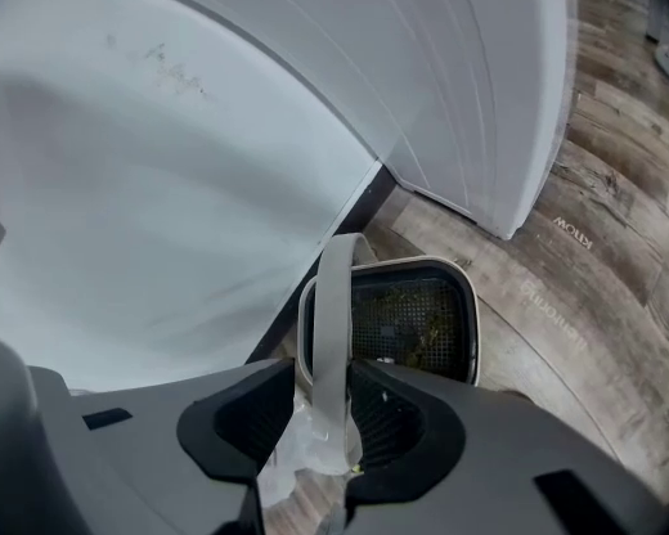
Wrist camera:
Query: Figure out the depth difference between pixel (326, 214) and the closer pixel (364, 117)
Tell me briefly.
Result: Pixel (326, 214) sits 15.6 centimetres further back.
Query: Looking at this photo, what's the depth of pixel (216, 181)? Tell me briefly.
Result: It's about 22.8 centimetres away.
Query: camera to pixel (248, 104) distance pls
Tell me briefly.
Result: It's 18.9 centimetres away.
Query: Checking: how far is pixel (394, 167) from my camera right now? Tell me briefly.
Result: Maybe 32.6 centimetres.
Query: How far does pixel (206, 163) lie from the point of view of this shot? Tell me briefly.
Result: It's roughly 20.6 centimetres from the lens.
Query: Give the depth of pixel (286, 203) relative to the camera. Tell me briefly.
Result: Close to 31.3 centimetres.
